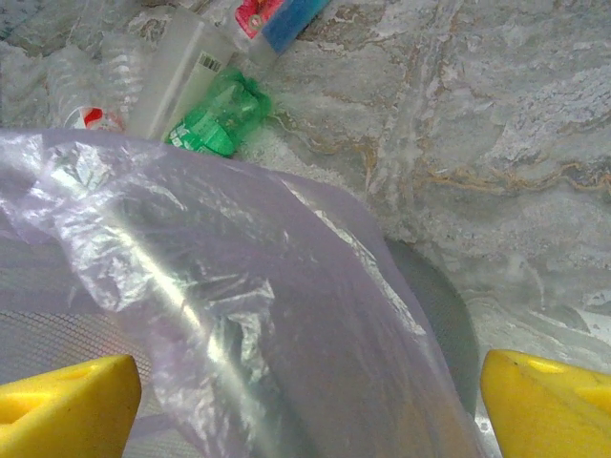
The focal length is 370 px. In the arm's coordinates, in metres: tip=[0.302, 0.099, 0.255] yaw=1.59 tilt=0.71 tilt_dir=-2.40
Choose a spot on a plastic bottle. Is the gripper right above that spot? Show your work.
Plastic bottle: at (194, 52)
Going straight down, the gripper lands at: (458, 288)
Gap right in the image: about -0.232 m
Gap up in the image: about 0.240 m
Image right, in the arm's axes = (cos(yaw), sin(yaw)) = (cos(1.59), sin(1.59)) = (-0.019, 1.000)
Image up, in the arm's axes = (-sin(yaw), cos(yaw)) = (-1.000, -0.019)
Move = gap right * image right + gap up * image up = -0.232 * (-0.019, 1.000) + 0.240 * (-1.000, -0.019) = (-0.236, -0.237) m
New position = tip + move = (0.302, 0.099) + (-0.236, -0.237) = (0.066, -0.138) m
Length of the move = sqrt((-0.236)^2 + (-0.237)^2) = 0.334 m
Lined up (within 0.02 m)? 0.334 >= 0.02, so no
